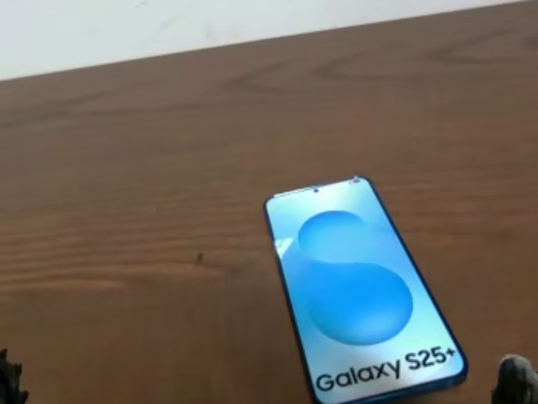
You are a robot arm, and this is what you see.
Operator: Would a 100 mm slot accommodate the phone widthwise?
Robot: Yes
